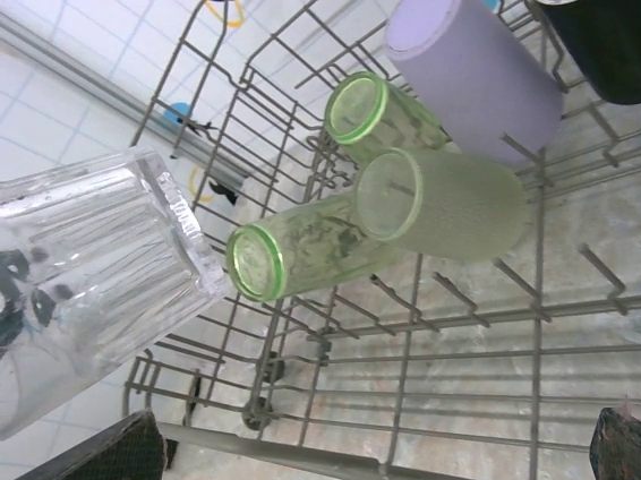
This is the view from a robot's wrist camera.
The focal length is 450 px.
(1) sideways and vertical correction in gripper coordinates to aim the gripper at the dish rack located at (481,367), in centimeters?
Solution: 8.3 cm right; 13.9 cm down
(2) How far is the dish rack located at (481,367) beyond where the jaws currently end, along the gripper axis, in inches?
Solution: 8.0 in
